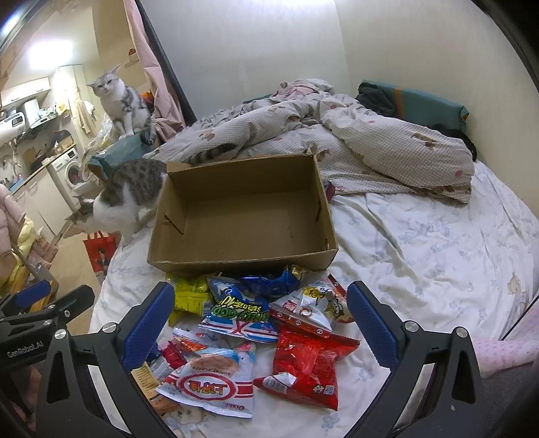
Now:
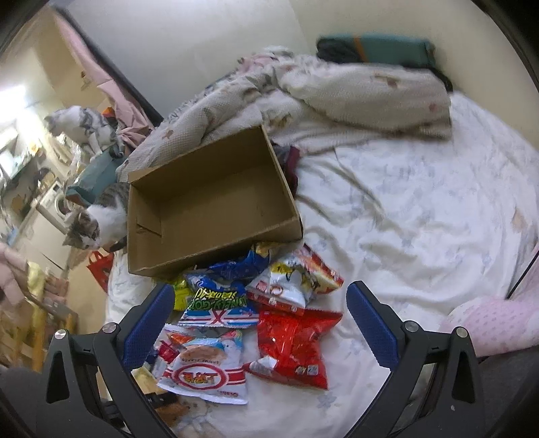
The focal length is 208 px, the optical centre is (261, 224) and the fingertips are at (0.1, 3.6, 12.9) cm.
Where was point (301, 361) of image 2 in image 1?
[320, 380]
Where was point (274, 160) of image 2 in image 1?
[321, 192]
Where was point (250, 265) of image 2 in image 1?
[282, 284]
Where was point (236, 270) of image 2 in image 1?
[268, 286]
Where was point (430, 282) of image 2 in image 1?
[434, 326]
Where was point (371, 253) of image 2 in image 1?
[387, 294]
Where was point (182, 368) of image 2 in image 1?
[189, 376]
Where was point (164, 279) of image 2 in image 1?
[181, 277]
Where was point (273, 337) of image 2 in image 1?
[295, 355]
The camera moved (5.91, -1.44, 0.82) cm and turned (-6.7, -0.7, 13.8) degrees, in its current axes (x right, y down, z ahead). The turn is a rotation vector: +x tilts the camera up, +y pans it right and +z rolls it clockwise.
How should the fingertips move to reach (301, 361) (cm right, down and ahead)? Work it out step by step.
In image 1: (320, 380)
Lens distortion: too large to triangulate
Depth by eye ≈ 17.3 cm
Right of the camera ≈ 4.0 cm
Down from the camera ≈ 13.8 cm
From the fingertips = (right, down, depth) − fingertips = (4.0, 13.8, 17.3) − (0.1, 3.6, 12.9) = (3.9, 10.2, 4.4) cm
Would closing now pinch that exact spot? no
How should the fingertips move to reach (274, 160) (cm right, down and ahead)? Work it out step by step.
In image 1: (321, 192)
Lens distortion: small
Corrected for the turn = (321, 192) rotated by (6.7, 0.7, -13.8) degrees = (313, 152)
Shift in x = 313 − 274 = 39 px
Pixels from centre = 313 − 261 = 52 px
Depth = (focal length × move right − pixels from centre × move ahead) / shift = (208 × 5.91 − 52 × 0.82) / 39 = (1229.28 − 42.64) / 39 = 1186.64 / 39 = 30.4 cm
Right of the camera ≈ 2.0 cm
Down from the camera ≈ -9.7 cm
From the fingertips = (right, down, depth) − fingertips = (2.0, -9.7, 30.4) − (0.1, 3.6, 12.9) = (1.9, -13.3, 17.5) cm
Would closing now pinch that exact spot? no
